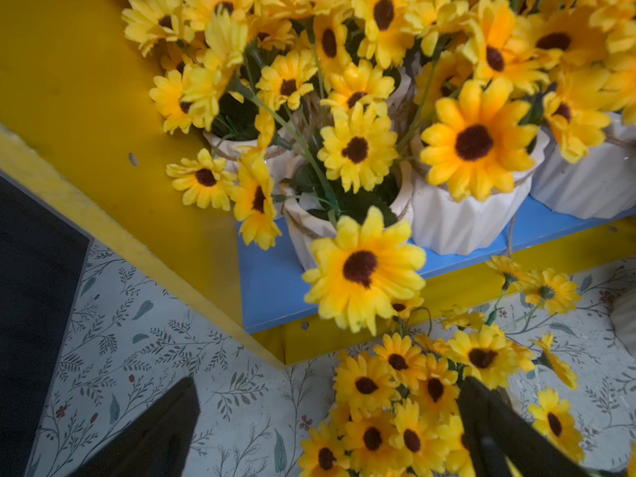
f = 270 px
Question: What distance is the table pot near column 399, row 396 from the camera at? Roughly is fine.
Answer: 15 cm

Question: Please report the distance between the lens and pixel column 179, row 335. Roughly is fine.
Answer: 37 cm

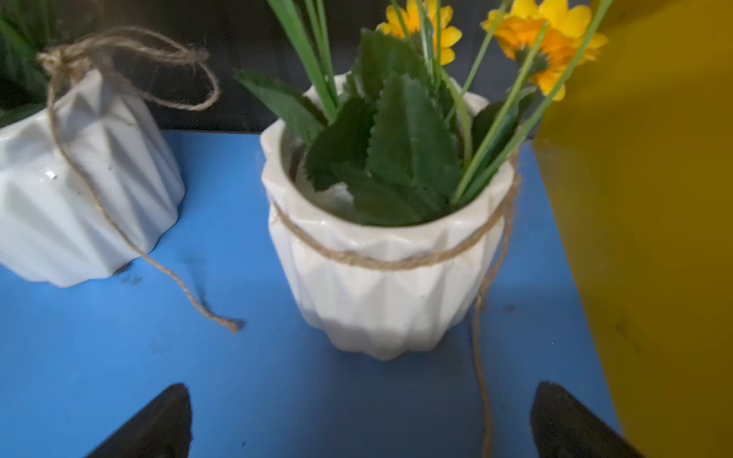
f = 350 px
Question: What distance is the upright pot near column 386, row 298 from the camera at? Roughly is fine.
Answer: 12 cm

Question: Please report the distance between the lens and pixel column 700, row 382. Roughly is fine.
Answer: 11 cm

